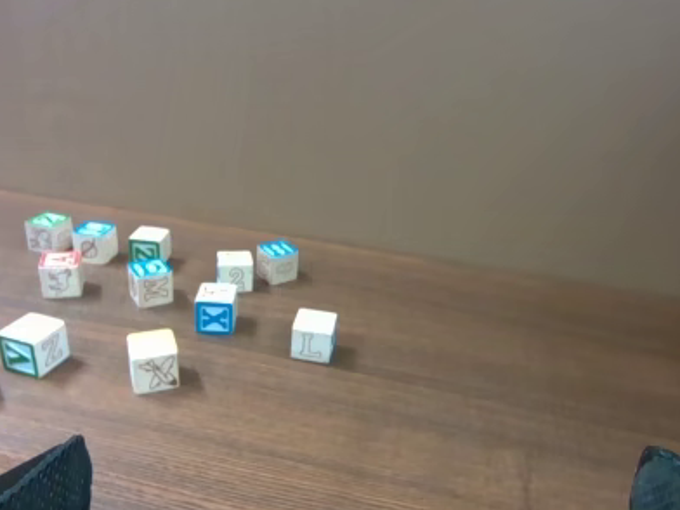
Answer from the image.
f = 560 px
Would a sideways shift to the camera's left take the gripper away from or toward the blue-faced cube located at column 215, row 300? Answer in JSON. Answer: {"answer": "toward"}
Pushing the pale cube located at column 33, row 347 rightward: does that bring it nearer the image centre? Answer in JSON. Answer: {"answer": "yes"}
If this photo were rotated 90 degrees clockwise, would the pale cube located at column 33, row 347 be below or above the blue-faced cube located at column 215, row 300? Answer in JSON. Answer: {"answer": "above"}
